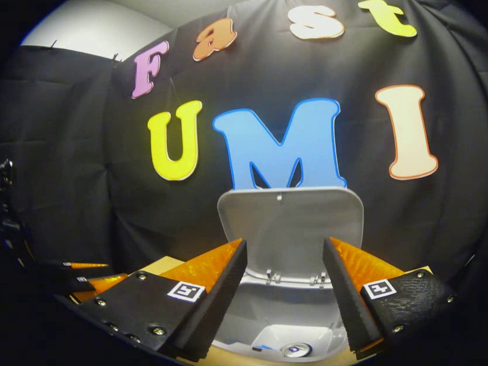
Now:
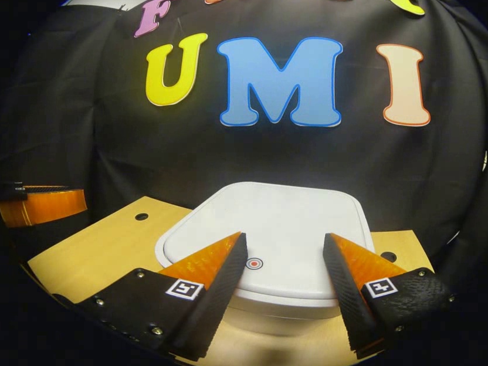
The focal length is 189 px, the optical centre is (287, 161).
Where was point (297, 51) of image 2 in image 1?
[293, 119]
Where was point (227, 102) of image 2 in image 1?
[232, 182]
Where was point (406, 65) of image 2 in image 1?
[408, 110]
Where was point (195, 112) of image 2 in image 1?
[204, 186]
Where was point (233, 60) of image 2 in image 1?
[230, 138]
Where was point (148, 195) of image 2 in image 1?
[169, 255]
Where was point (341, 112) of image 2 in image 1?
[346, 178]
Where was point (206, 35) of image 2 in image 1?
[200, 103]
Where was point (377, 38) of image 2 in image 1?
[374, 82]
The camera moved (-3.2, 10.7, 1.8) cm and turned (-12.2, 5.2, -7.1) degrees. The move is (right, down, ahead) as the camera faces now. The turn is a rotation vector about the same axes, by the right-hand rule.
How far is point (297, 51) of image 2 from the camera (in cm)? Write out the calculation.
In image 1: (293, 119)
Lens distortion: too large to triangulate
Depth ≈ 42.4 cm
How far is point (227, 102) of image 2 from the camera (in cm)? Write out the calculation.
In image 1: (232, 182)
Lens distortion: too large to triangulate
Depth ≈ 48.3 cm
